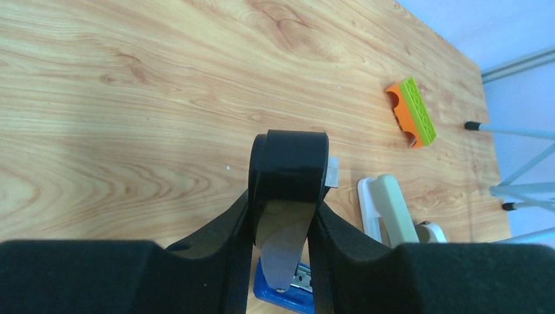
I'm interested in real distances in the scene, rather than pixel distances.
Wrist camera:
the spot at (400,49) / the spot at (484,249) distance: 0.500 m
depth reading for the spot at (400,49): 0.462 m
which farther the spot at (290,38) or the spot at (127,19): the spot at (290,38)
